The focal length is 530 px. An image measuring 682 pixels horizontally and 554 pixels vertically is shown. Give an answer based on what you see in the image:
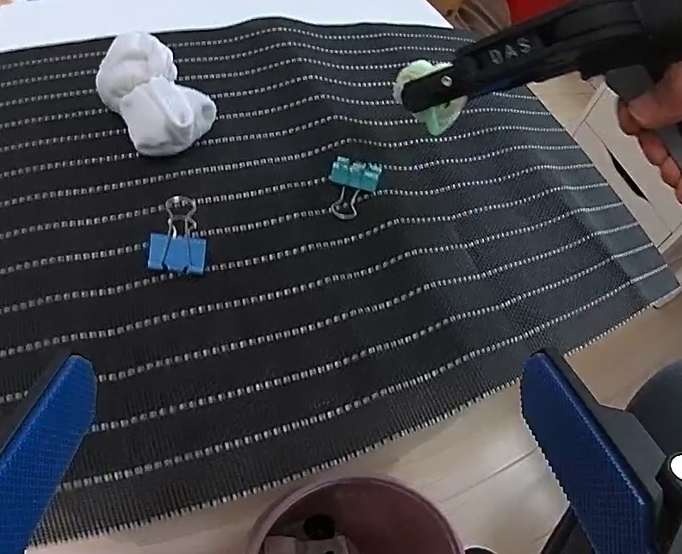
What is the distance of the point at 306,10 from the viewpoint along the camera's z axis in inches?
15.46

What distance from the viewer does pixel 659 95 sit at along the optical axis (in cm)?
18.9

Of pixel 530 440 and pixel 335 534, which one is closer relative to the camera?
pixel 335 534

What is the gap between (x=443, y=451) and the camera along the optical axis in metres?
0.747

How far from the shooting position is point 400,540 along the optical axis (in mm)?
540

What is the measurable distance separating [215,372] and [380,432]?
7.3cm

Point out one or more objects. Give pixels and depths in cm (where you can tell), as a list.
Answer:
- blue binder clip (176, 251): 22.7 cm
- white crumpled tissue (153, 95): 24.4 cm
- pink bin (260, 540)
- wad (440, 120): 30.1 cm

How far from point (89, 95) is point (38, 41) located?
7.8 cm

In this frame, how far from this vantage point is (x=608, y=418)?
8.6cm

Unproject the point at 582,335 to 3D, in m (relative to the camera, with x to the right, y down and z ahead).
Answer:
(0.136, 0.036, 0.278)

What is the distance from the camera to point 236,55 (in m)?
0.332

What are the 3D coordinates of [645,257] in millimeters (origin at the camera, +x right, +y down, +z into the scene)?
(218, -8, 335)

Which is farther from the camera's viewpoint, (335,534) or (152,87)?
(335,534)

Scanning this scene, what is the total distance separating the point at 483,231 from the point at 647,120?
0.398 feet

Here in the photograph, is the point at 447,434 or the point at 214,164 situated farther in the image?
the point at 447,434

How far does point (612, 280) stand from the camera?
31.0 centimetres

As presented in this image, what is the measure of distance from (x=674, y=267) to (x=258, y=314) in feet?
3.632

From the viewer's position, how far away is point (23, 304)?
200 millimetres
